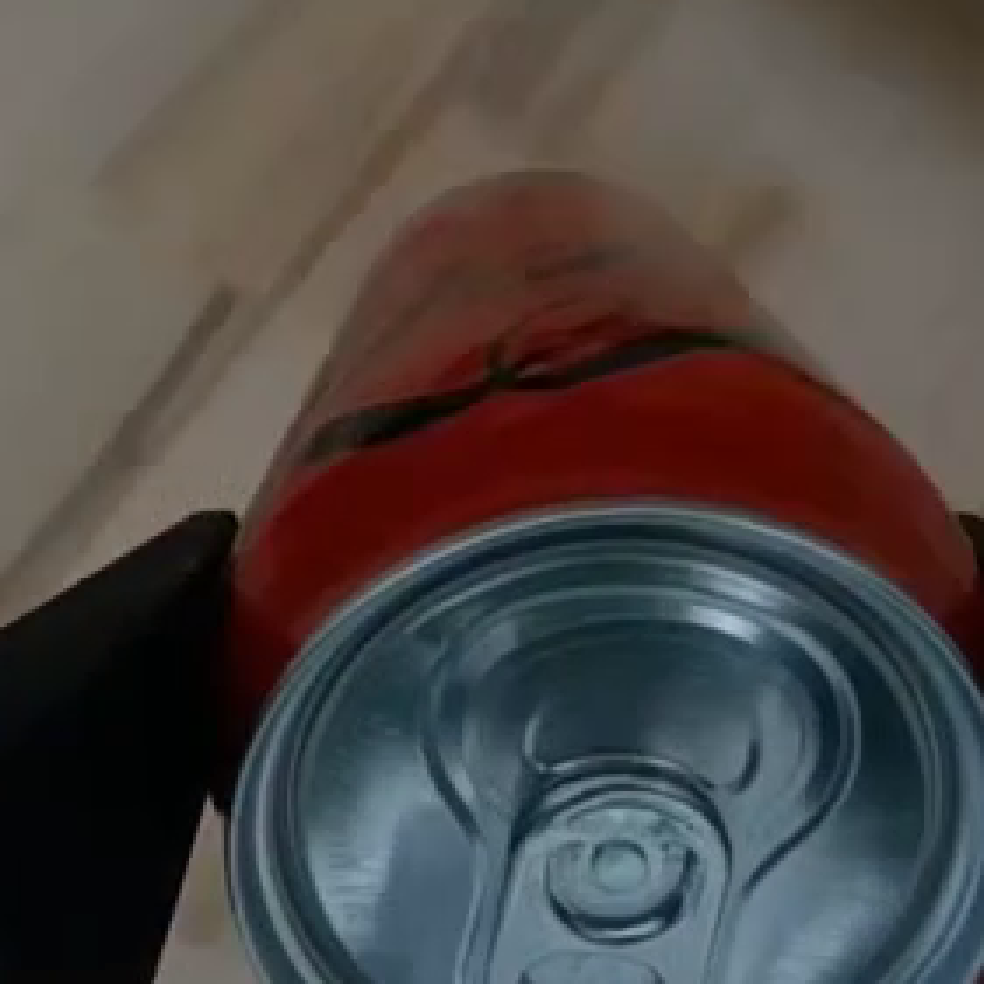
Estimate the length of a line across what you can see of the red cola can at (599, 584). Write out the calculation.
Actual size ≈ 5.4 cm
Edge pixels: (236, 584), (978, 584)
Size in pixels = 978 - 236 = 742 px
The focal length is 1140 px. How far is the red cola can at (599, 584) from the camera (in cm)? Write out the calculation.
Depth = focal length · actual size / size in pixels = 1140 · 5.4 / 742 = 8.3 cm
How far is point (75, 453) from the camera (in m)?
0.211
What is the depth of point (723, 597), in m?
0.074
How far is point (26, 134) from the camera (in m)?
0.193
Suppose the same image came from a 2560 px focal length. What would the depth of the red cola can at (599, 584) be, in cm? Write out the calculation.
Depth = focal length · actual size / size in pixels = 2560 · 5.4 / 742 = 18.6 cm
